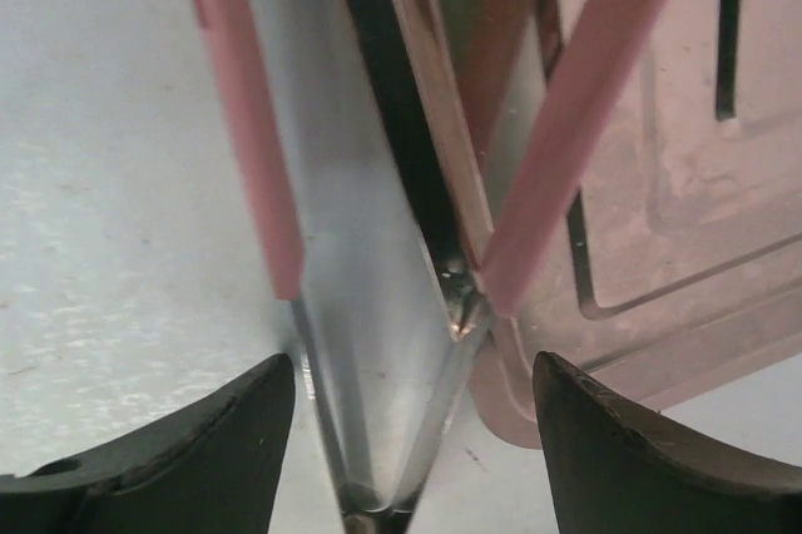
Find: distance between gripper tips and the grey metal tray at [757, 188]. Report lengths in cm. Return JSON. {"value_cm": 11.6}
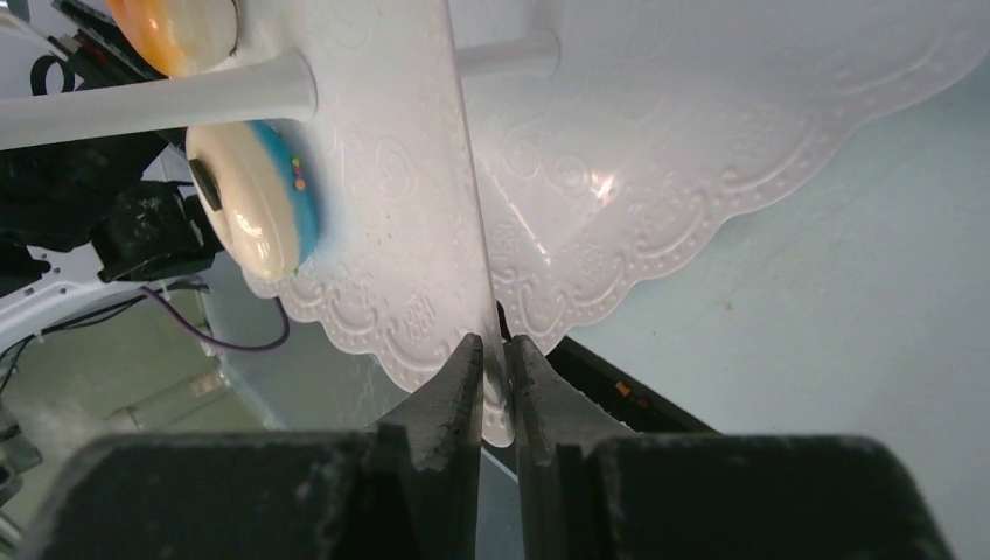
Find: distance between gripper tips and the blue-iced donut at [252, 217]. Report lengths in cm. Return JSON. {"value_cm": 9.6}
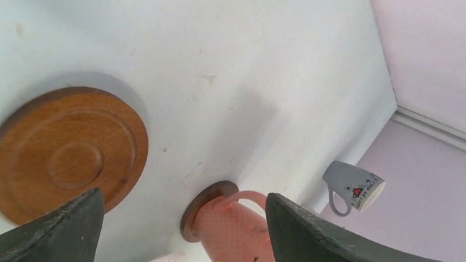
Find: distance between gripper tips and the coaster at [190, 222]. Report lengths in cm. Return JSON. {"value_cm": 21.1}
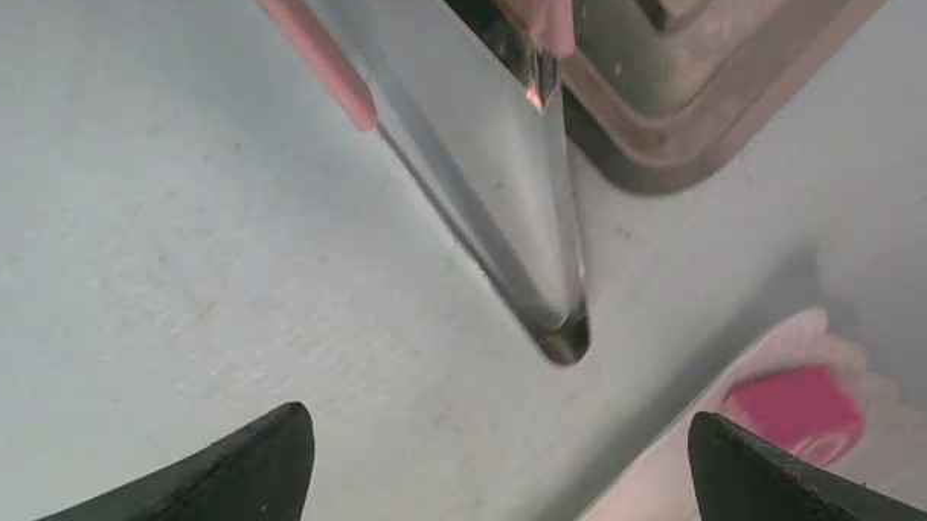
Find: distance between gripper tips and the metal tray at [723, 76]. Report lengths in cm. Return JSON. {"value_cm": 14.0}
